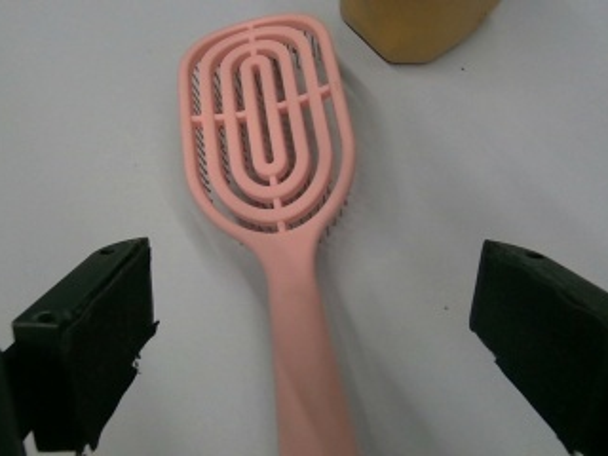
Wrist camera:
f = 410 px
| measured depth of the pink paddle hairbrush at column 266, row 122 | 18.1 cm |
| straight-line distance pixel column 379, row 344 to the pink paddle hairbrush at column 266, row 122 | 10.9 cm |
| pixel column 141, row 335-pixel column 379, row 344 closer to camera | Pixel column 141, row 335 |
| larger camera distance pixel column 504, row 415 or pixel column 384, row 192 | Pixel column 384, row 192 |
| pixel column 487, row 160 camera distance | 20.9 cm |
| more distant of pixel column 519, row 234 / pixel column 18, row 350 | Pixel column 519, row 234 |
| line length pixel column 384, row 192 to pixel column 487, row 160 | 5.3 cm |
